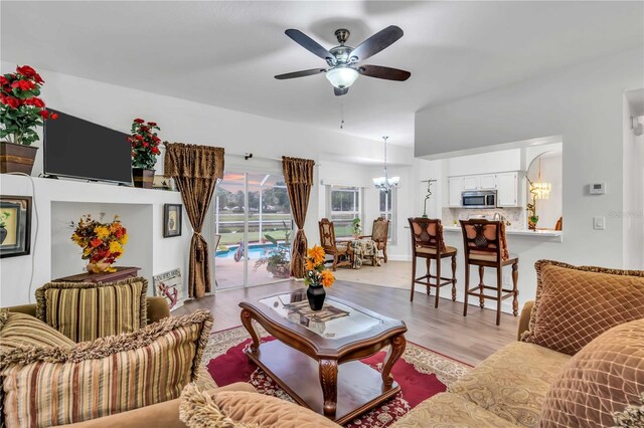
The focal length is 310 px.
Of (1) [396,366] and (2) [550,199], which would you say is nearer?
(1) [396,366]

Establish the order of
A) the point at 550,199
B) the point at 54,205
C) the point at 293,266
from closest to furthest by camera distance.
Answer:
the point at 54,205, the point at 293,266, the point at 550,199

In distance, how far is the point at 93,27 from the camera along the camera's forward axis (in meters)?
2.62

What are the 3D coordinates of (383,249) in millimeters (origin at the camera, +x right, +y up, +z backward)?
(1520, -878, -7520)

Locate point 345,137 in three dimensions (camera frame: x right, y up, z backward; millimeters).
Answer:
(495, 1612, -6410)

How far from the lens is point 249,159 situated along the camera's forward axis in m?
5.16

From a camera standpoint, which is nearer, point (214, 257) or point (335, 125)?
point (214, 257)

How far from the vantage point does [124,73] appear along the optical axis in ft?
11.6

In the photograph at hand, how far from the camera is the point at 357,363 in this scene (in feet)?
8.24

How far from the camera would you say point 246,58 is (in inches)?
125

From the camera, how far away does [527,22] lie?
251 centimetres

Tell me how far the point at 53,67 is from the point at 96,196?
1644 mm

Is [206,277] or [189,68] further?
[206,277]

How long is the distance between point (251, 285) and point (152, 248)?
6.16ft

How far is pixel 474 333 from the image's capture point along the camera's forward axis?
324 centimetres

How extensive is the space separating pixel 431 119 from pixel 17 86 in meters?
4.61

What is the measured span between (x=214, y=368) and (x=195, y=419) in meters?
2.20

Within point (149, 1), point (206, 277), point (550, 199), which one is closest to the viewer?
point (149, 1)

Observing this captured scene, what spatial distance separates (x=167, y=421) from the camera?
2.39 feet

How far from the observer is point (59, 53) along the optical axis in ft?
10.0

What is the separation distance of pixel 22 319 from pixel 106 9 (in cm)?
237

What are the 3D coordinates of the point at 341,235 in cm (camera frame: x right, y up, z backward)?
(52, -57, -804)

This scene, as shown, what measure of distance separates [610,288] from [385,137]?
17.8 ft
